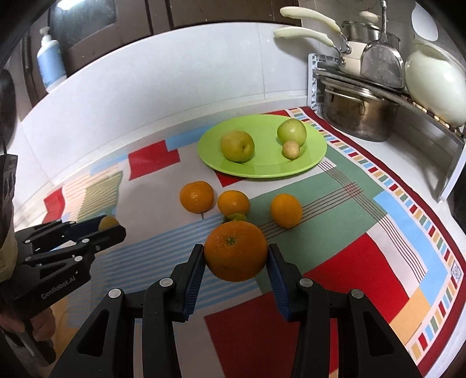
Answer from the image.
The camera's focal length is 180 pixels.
**position of the green apple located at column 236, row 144 wrt camera, x right, y down, z forward, units centimeters?**
(0.2, -7.7, 24.3)

